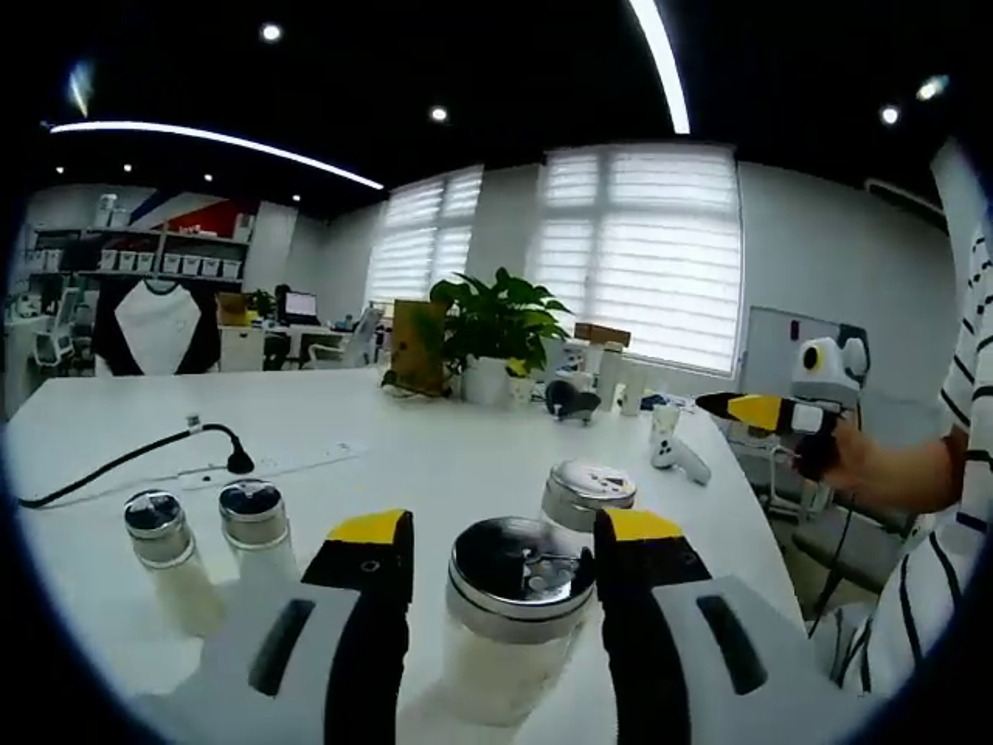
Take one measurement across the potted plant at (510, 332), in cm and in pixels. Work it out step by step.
Actual size ~ 30.4 cm
Endpoints: (442, 347), (557, 323)
Apparent size = sqrt((557 - 442)**2 + (347 - 323)**2) = 117 px
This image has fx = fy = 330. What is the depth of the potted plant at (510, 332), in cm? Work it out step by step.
Distance from the camera = focal length * actual size / apparent size = 330 * 30.4 / 117 = 85.7 cm
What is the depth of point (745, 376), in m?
1.542
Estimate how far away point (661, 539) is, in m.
0.074
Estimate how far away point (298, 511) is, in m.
0.252
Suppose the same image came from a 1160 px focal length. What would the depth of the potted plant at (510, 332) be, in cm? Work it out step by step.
Distance from the camera = focal length * actual size / apparent size = 1160 * 30.4 / 117 = 301.4 cm
